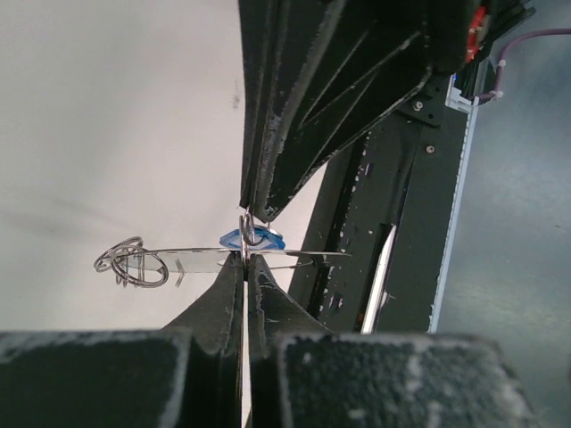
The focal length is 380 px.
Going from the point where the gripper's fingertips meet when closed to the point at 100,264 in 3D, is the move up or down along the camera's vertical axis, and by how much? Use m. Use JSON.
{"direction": "down", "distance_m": 0.028}

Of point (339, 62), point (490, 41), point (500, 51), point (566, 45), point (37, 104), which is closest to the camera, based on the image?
point (339, 62)

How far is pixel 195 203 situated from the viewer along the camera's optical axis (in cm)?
38.1

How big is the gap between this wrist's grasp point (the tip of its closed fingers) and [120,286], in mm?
243

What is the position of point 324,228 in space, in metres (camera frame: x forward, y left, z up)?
(0.418, -0.040, -0.016)

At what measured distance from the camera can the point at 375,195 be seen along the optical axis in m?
0.434

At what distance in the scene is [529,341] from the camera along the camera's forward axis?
0.441 m

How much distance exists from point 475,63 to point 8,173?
1.837 feet

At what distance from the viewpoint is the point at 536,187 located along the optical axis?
49.8 cm

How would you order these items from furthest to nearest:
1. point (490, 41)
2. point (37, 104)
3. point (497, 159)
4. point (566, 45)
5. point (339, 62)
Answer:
point (566, 45) > point (497, 159) > point (490, 41) > point (37, 104) > point (339, 62)

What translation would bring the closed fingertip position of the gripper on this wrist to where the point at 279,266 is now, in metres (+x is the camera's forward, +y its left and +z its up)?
(0.242, -0.008, -0.035)

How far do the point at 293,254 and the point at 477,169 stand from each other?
0.255 m

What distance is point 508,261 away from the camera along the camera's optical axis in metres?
0.460

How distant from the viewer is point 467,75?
512 millimetres

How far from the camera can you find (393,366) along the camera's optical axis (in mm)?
33

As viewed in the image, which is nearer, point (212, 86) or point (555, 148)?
point (212, 86)

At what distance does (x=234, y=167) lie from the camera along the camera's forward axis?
1.317 feet

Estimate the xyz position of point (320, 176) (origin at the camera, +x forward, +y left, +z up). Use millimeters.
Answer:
(426, -37, 42)

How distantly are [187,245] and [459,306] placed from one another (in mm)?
295

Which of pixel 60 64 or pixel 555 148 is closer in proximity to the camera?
pixel 60 64

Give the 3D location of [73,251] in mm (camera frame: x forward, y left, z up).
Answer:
(338, 197, -35)

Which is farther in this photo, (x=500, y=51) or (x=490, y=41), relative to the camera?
(x=500, y=51)

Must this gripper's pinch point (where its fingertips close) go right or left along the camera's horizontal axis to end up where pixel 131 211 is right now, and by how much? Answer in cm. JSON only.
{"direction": "left", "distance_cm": 13.5}

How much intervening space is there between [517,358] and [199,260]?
356 mm

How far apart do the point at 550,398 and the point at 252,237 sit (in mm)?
450

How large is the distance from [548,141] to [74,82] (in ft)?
1.882

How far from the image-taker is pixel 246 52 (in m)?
0.118
